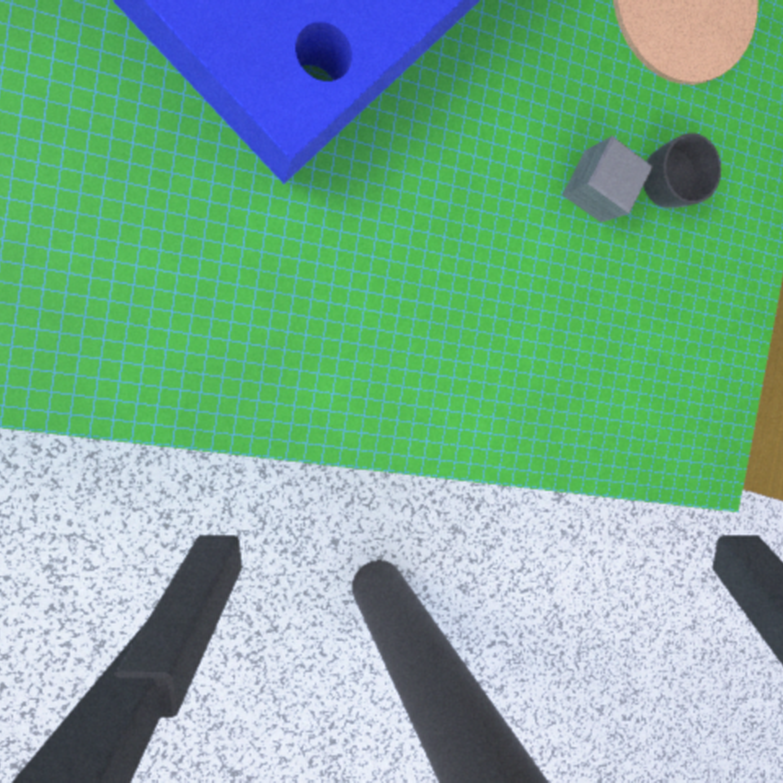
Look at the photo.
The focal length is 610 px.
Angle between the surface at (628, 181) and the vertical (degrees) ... 90
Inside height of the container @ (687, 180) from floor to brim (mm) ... 18
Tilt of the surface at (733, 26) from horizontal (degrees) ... 0
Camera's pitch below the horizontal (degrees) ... 75
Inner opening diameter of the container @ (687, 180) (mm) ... 35
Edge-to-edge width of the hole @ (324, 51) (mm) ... 24
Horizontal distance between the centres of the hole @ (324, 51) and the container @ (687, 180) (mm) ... 210
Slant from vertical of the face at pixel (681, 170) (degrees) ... 90
